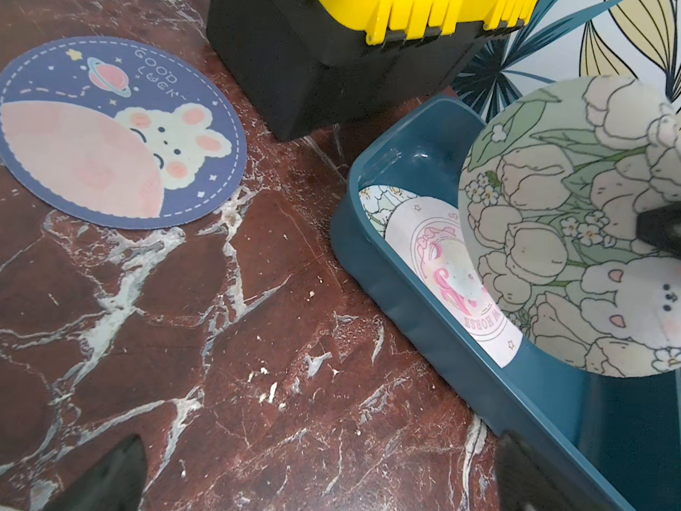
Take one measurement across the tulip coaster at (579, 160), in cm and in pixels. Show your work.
Physical span ≈ 18.6 cm
Edges: (555, 83), (616, 376)
Span in the image = √((616 - 555)² + (376 - 83)²) = 299 px
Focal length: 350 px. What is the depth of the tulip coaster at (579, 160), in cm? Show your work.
Depth = focal length × physical span / span in the image = 350 × 18.6 / 299 = 21.8 cm
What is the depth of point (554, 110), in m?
0.230
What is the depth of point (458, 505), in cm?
26.3
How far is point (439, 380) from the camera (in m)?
0.305
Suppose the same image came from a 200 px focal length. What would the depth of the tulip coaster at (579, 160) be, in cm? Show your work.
Depth = focal length × physical span / span in the image = 200 × 18.6 / 299 = 12.4 cm
